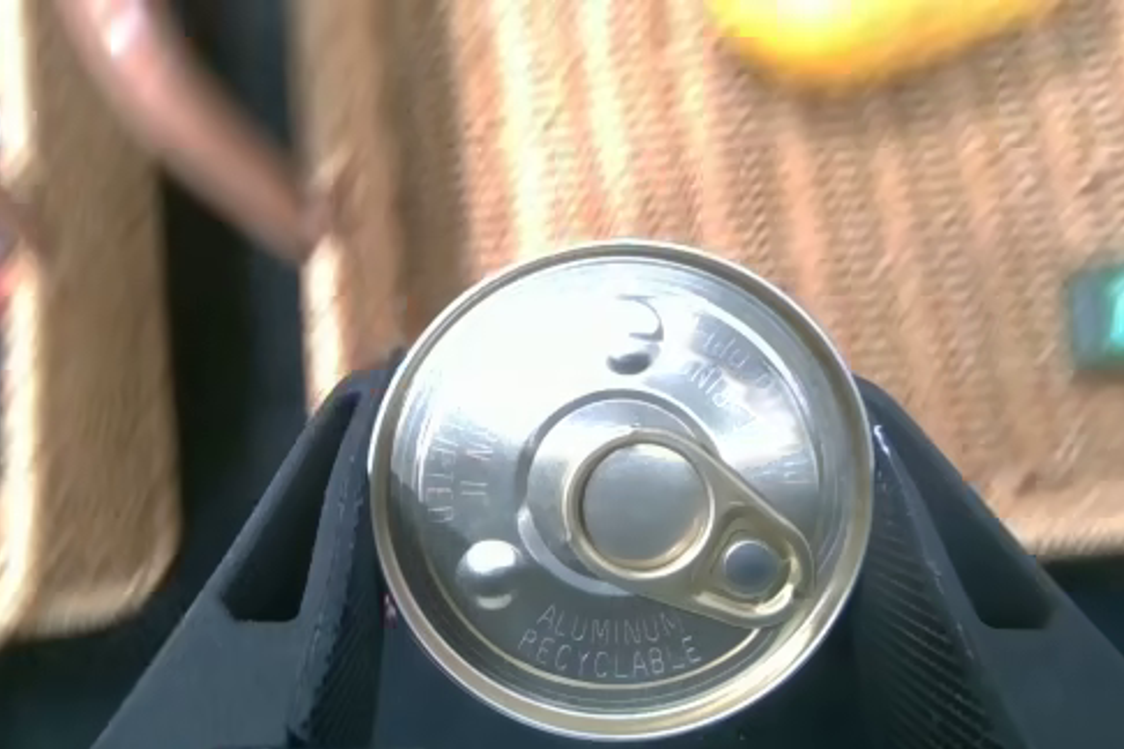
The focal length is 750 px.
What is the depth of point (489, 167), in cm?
24.5
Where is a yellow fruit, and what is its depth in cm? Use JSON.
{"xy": [847, 35], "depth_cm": 20.5}
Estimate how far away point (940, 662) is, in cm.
8.5
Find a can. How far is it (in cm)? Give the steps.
Position in the image: (620, 491)
Edge pixels: (371, 490), (870, 490)
Apparent size = 870 - 371 = 499 px
True size ≈ 6.9 cm
Depth = focal length * true size / apparent size = 750 * 6.9 / 499 = 10.4 cm
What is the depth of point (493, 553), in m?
0.103
